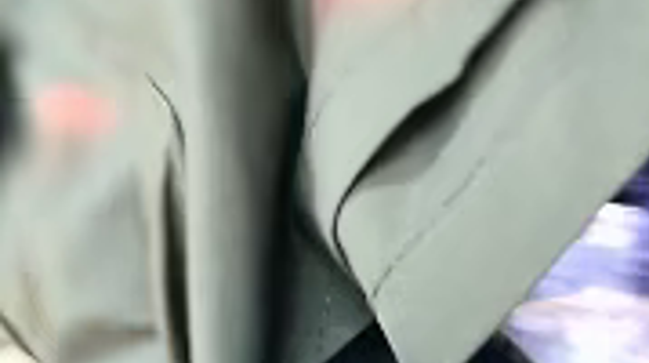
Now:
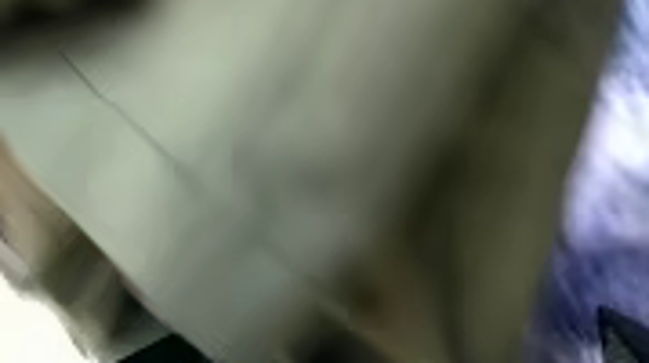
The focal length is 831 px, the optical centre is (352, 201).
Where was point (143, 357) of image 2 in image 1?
on the gripper
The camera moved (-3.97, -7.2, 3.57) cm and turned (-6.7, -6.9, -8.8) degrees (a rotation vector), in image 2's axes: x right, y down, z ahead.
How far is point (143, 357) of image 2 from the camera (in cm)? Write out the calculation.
Same point in image 1: it moves with the camera, so can't triangulate
Estimated depth ≈ 13.6 cm
